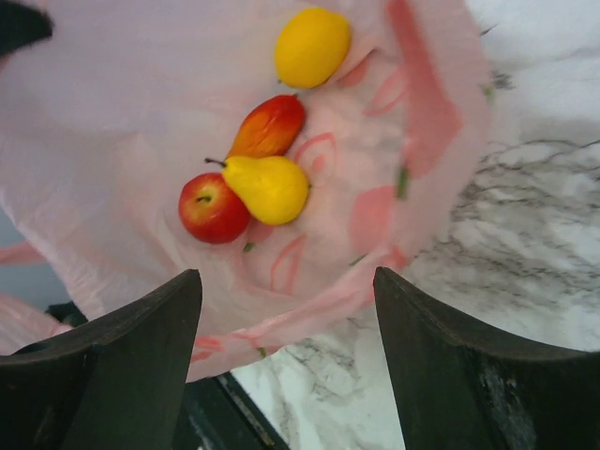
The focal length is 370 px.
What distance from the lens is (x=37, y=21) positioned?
0.19 m

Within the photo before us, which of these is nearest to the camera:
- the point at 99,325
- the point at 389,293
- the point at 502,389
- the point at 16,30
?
the point at 502,389

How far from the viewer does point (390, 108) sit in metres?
0.34

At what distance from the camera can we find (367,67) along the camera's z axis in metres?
0.36

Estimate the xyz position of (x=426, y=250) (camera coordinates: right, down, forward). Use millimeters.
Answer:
(101, 20, 302)

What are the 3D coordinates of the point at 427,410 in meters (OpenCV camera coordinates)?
(0.030, 0.045, 0.089)

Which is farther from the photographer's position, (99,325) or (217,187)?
(217,187)

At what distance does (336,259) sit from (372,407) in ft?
0.44

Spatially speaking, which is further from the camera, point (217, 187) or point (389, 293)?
point (217, 187)

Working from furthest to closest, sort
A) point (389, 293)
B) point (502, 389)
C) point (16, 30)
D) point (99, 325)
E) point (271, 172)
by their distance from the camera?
point (271, 172) → point (16, 30) → point (389, 293) → point (99, 325) → point (502, 389)

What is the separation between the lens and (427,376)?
0.289 feet

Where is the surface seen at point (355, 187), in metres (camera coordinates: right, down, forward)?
(0.052, -0.038, 0.357)

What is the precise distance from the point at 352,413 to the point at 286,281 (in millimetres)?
142

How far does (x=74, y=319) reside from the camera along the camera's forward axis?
0.46 metres

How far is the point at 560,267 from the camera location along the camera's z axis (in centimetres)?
24.0

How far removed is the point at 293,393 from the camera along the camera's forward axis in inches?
14.55

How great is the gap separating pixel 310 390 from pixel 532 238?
23.8 centimetres

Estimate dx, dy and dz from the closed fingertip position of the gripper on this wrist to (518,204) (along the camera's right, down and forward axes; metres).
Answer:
(0.161, -0.036, 0.113)

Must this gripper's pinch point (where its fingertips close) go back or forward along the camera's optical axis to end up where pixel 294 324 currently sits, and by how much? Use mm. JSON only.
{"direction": "forward", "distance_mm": 67}

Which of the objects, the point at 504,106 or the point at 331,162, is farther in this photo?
the point at 331,162

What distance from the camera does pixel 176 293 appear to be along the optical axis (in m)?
0.12

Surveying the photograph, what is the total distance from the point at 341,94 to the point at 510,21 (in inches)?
6.10

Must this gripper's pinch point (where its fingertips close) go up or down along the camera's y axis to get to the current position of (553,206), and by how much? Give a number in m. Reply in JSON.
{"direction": "up", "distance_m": 0.033}

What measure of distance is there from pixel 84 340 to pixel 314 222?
1.019 feet

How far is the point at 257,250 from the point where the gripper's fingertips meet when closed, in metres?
0.27

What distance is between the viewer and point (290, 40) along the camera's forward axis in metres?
0.34

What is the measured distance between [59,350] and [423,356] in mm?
80
